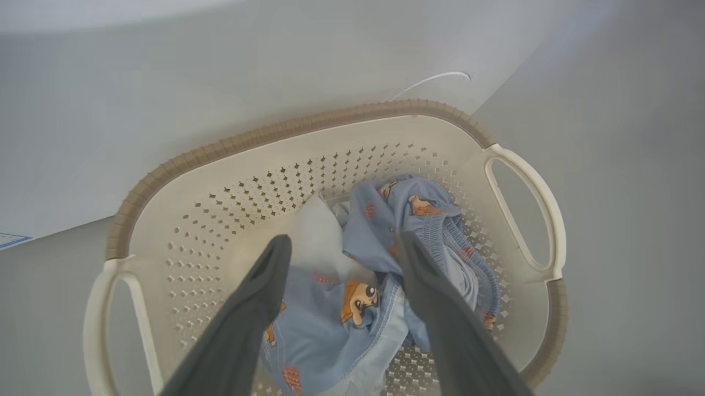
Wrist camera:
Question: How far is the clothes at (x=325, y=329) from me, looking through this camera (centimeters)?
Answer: 22.3

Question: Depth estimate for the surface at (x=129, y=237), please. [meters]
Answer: 0.179

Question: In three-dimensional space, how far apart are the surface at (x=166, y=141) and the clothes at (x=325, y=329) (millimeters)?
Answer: 182

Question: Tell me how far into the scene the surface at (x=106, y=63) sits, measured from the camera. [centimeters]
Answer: 12.2

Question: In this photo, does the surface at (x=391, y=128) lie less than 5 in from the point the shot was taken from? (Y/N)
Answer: N

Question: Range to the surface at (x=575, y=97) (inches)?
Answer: 18.6

